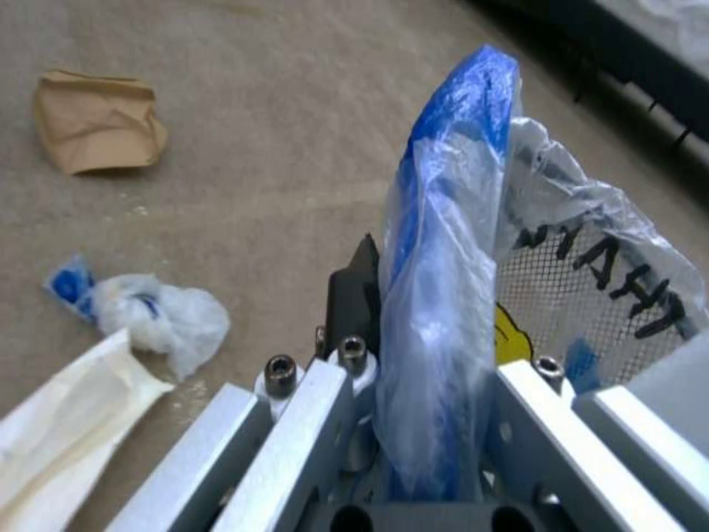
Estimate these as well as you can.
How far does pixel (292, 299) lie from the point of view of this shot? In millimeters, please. 518
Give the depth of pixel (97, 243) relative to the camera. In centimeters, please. 45.3
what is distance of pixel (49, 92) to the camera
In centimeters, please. 46.6
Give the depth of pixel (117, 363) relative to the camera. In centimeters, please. 34.7
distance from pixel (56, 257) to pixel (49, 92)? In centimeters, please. 17.4
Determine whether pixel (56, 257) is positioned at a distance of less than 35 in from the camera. Yes
